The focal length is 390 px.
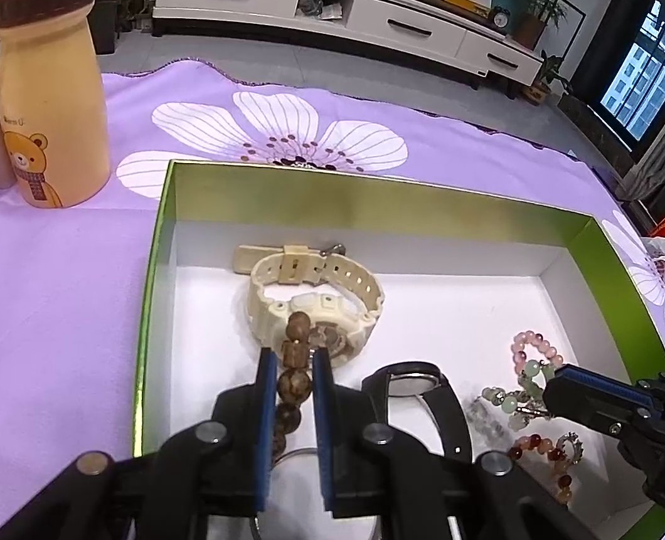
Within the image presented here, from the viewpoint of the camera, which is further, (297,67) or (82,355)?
(297,67)

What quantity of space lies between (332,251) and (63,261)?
15.1 cm

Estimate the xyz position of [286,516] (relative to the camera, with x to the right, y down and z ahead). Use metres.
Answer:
(-0.017, 0.105, 0.139)

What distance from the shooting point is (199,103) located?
0.298 m

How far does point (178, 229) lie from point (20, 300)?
0.098 meters

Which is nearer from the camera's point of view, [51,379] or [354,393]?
[354,393]

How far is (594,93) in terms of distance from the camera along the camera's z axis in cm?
224.4

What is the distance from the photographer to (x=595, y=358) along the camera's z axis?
226 millimetres

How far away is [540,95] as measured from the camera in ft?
6.820

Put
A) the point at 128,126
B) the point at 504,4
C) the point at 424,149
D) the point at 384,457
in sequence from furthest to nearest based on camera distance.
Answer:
the point at 504,4 → the point at 424,149 → the point at 128,126 → the point at 384,457

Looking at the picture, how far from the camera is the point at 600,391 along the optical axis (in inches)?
5.12

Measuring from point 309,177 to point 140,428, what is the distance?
121mm

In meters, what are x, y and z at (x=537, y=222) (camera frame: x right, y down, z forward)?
(0.134, -0.030, 0.223)

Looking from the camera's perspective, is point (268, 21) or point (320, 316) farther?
point (268, 21)

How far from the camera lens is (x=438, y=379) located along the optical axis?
173mm

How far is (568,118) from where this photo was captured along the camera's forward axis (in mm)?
2354

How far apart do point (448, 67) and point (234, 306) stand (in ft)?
6.612

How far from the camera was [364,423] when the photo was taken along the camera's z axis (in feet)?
0.283

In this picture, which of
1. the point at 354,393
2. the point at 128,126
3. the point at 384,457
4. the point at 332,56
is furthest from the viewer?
the point at 332,56

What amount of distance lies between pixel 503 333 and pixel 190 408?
0.642ft

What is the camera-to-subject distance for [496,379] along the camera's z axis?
21.4 cm

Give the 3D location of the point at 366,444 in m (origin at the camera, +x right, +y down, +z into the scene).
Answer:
(0.008, 0.038, 0.078)

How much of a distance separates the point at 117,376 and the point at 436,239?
7.24 inches
